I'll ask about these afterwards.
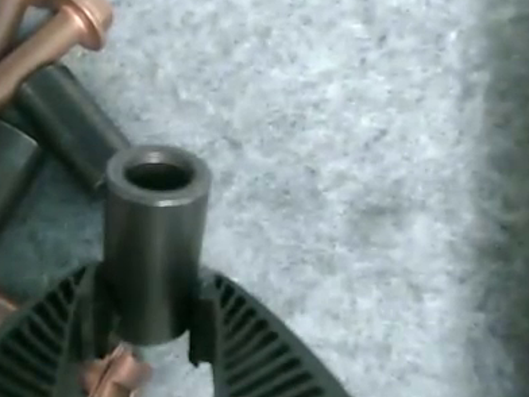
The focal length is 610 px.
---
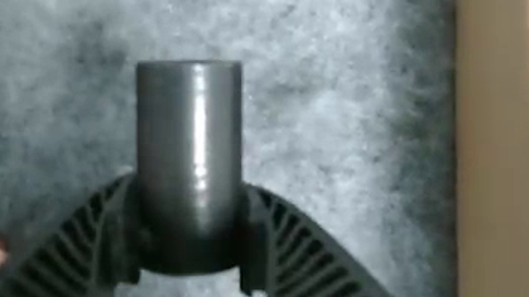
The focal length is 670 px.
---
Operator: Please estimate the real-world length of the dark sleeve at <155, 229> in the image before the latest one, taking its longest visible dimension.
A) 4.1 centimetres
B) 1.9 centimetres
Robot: A
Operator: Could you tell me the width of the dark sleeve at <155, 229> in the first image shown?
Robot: 1.8 centimetres
